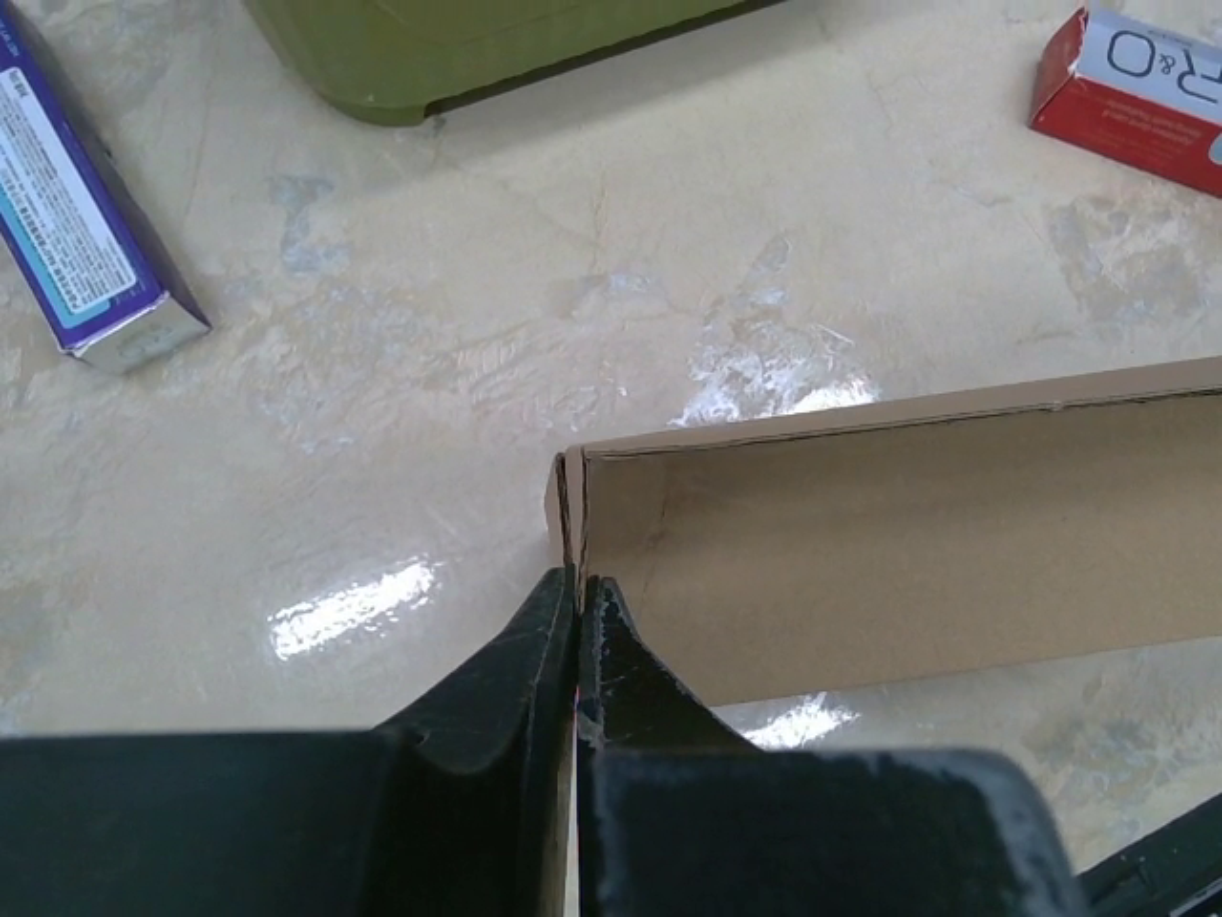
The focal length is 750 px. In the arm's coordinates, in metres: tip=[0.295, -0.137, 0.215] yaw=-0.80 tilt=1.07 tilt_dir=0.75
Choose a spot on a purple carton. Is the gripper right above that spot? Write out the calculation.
Purple carton: at (107, 287)
Where the gripper would land: (577, 614)
Offset right in the image ≈ -0.205 m
Offset up in the image ≈ 0.135 m
Image right, in the arm's axes = (cos(yaw), sin(yaw)) = (cos(-0.80), sin(-0.80)) = (0.697, -0.717)
Image up, in the arm's axes = (-sin(yaw), cos(yaw)) = (0.717, 0.697)
Move = offset right · image right + offset up · image up = -0.205 · (0.697, -0.717) + 0.135 · (0.717, 0.697) = (-0.046, 0.241) m
New position = tip + move = (0.295, -0.137) + (-0.046, 0.241) = (0.249, 0.104) m
Length of the move = √((-0.046)² + 0.241²) = 0.245 m
Lined up (within 0.02 m)? 0.245 ≥ 0.02, so no
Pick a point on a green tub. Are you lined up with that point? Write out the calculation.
Green tub: at (384, 58)
Where the gripper would land: (577, 614)
Offset right in the image ≈ -0.089 m
Offset up in the image ≈ 0.236 m
Image right, in the arm's axes = (cos(yaw), sin(yaw)) = (cos(-0.80), sin(-0.80)) = (0.697, -0.717)
Image up, in the arm's axes = (-sin(yaw), cos(yaw)) = (0.717, 0.697)
Move = offset right · image right + offset up · image up = -0.089 · (0.697, -0.717) + 0.236 · (0.717, 0.697) = (0.107, 0.228) m
New position = tip + move = (0.295, -0.137) + (0.107, 0.228) = (0.402, 0.091) m
Length of the move = √(0.107² + 0.228²) = 0.252 m
Lined up (within 0.02 m)? 0.252 ≥ 0.02, so no
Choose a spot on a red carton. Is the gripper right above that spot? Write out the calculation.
Red carton: at (1127, 90)
Where the gripper would land: (577, 614)
Offset right in the image ≈ 0.275 m
Offset up in the image ≈ 0.260 m
Image right, in the arm's axes = (cos(yaw), sin(yaw)) = (cos(-0.80), sin(-0.80)) = (0.697, -0.717)
Image up, in the arm's axes = (-sin(yaw), cos(yaw)) = (0.717, 0.697)
Move = offset right · image right + offset up · image up = 0.275 · (0.697, -0.717) + 0.260 · (0.717, 0.697) = (0.378, -0.016) m
New position = tip + move = (0.295, -0.137) + (0.378, -0.016) = (0.673, -0.153) m
Length of the move = √(0.378² + (-0.016)²) = 0.378 m
Lined up (within 0.02 m)? 0.378 ≥ 0.02, so no
